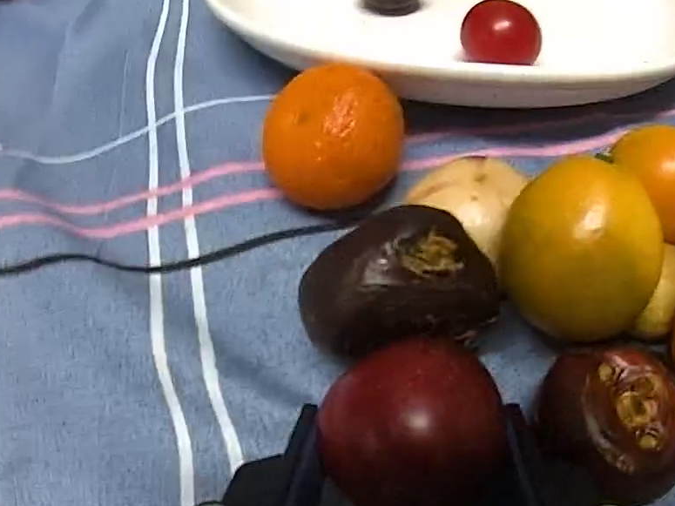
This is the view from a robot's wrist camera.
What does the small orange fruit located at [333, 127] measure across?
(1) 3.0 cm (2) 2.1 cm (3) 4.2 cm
(3)

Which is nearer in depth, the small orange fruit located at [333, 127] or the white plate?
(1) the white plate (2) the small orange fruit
(2)

